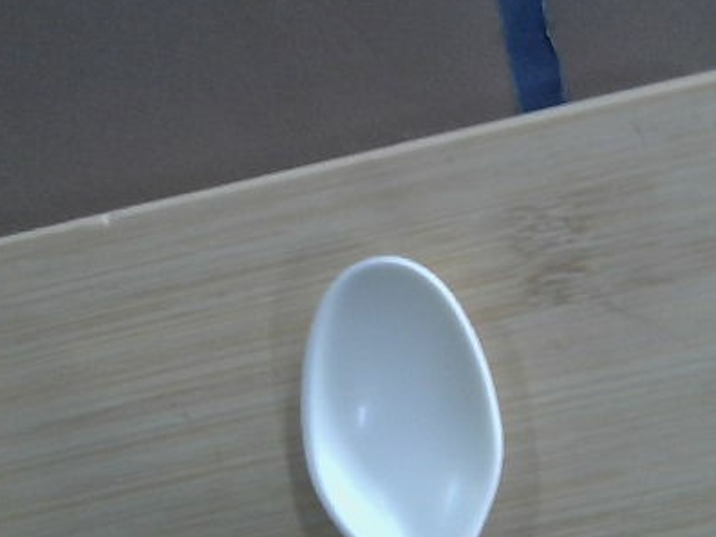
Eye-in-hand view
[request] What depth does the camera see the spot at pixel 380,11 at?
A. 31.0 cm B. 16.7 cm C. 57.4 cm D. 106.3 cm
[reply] B
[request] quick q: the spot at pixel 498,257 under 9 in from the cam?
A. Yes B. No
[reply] A
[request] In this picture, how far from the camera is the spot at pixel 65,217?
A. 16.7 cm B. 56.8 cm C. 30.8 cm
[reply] A
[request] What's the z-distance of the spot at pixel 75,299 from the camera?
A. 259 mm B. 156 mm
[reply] B
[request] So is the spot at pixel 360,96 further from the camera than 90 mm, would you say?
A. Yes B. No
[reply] A
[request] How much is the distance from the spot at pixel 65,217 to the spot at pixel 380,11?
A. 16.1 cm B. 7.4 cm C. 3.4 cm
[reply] B
